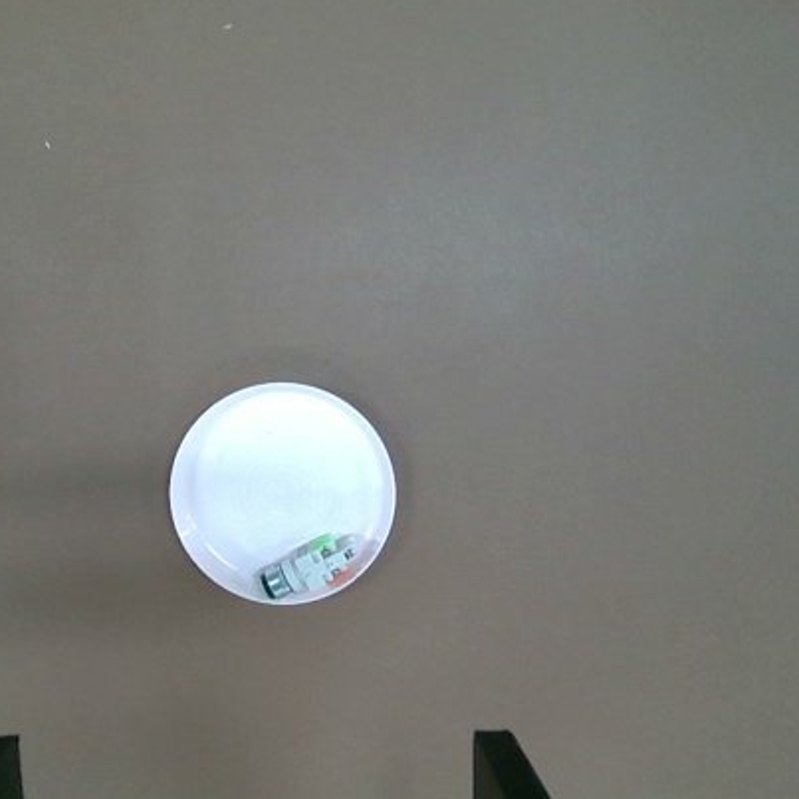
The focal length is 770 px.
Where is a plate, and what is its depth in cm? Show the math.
Location: (282, 466)
Edges: (169, 493), (395, 493)
Apparent size = 395 - 169 = 226 px
Physical size ~ 18.5 cm
Distance = focal length * physical size / apparent size = 770 * 18.5 / 226 = 63.0 cm
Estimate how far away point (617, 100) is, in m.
0.580
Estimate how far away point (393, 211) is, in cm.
60.1
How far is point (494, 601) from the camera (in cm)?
65.0
